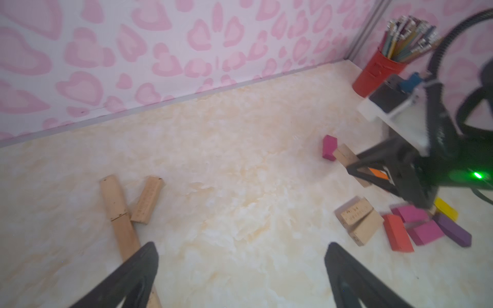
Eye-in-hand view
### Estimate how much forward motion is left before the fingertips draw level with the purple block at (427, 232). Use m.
0.165 metres more.

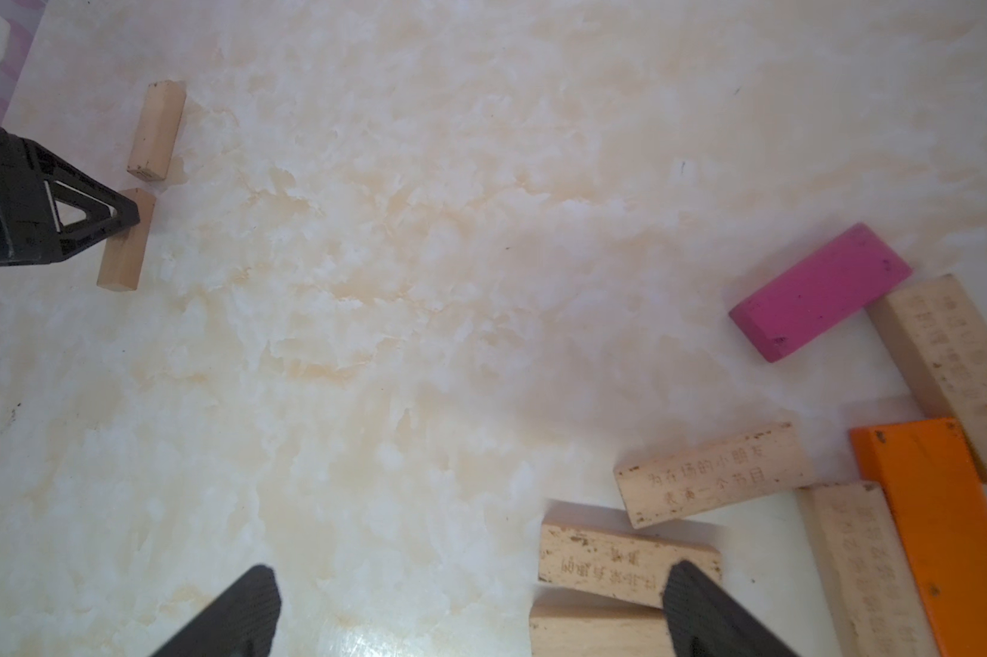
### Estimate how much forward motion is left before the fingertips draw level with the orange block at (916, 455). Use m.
0.064 metres more.

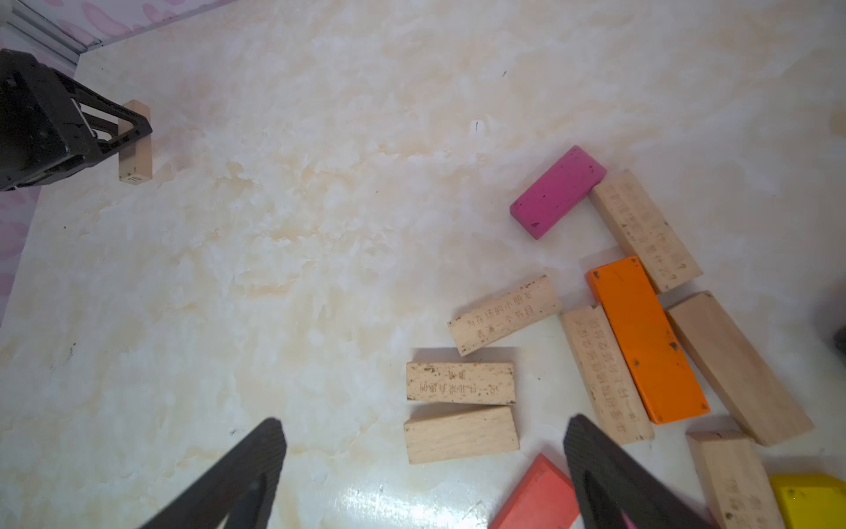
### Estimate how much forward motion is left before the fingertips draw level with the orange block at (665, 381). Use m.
0.064 metres more.

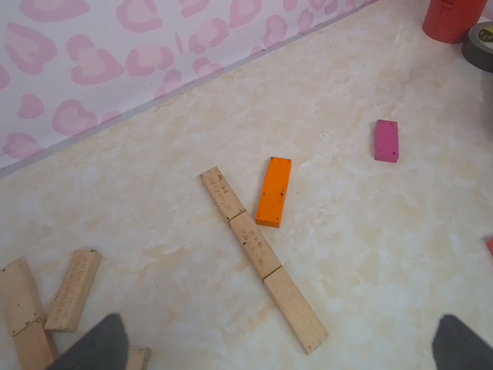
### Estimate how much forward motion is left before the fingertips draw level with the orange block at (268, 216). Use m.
0.237 metres more.

